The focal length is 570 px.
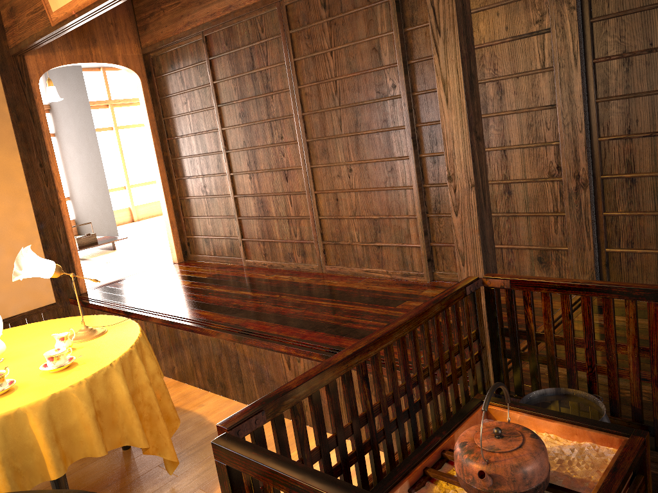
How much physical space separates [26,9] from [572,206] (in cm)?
393

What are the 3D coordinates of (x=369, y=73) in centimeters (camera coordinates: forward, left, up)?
(367, -26, 101)

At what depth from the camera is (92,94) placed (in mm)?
13559

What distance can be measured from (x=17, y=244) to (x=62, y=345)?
92.4 inches

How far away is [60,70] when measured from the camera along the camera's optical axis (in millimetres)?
8205

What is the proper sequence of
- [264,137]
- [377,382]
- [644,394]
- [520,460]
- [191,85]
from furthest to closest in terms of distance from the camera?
[191,85] → [264,137] → [644,394] → [377,382] → [520,460]

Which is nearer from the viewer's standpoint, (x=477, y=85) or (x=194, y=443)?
(x=477, y=85)

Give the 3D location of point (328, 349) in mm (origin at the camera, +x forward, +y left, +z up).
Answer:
(2844, 2, -597)

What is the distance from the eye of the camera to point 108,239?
724 centimetres

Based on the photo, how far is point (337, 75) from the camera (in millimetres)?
3848

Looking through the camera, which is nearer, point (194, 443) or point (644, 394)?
point (644, 394)

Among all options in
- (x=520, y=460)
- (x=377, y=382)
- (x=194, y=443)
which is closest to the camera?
(x=520, y=460)

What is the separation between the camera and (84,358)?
8.19ft

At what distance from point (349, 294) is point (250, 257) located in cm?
150

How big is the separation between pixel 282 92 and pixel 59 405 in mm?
2733

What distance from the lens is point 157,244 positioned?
7.00 m

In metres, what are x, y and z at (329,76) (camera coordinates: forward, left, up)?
(3.90, 0.00, 1.05)

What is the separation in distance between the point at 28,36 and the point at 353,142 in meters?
2.53

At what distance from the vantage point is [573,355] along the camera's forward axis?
1.83 metres

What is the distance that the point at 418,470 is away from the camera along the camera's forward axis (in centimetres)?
130

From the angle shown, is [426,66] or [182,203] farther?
[182,203]

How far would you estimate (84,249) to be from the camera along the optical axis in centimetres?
676

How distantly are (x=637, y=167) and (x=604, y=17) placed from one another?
0.74 metres
